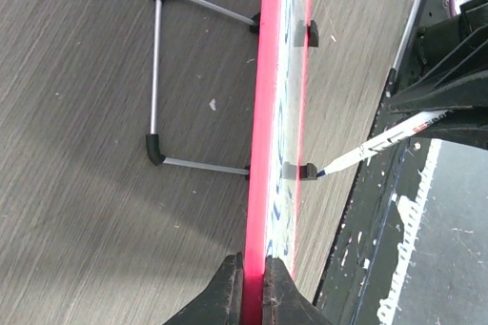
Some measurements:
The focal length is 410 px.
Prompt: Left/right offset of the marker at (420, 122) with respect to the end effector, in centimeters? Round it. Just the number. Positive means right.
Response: 11

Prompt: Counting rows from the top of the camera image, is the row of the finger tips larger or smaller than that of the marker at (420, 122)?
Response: larger

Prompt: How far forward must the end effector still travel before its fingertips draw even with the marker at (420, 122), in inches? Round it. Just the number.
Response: 5

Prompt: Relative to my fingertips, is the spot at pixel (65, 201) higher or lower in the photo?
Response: higher

